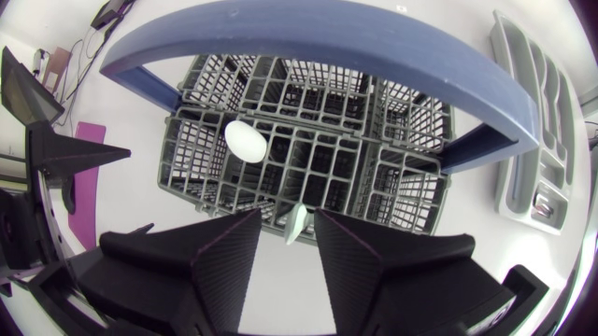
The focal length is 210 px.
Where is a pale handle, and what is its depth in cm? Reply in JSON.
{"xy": [298, 224], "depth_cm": 11.5}
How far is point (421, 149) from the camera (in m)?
0.121
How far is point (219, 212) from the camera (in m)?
0.144
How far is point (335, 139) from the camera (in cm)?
13.2
